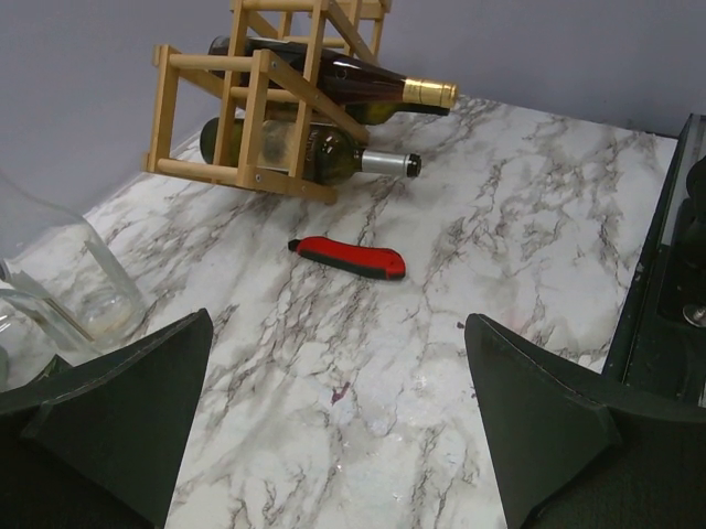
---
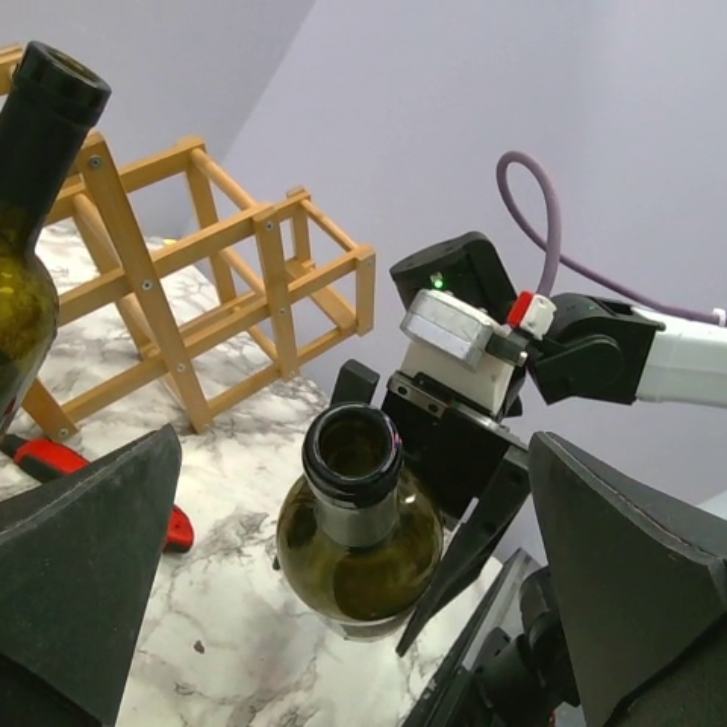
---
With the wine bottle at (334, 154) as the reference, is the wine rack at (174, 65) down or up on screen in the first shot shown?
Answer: up
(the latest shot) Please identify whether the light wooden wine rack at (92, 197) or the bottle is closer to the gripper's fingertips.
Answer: bottle
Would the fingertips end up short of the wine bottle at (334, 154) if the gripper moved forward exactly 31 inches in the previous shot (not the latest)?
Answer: No
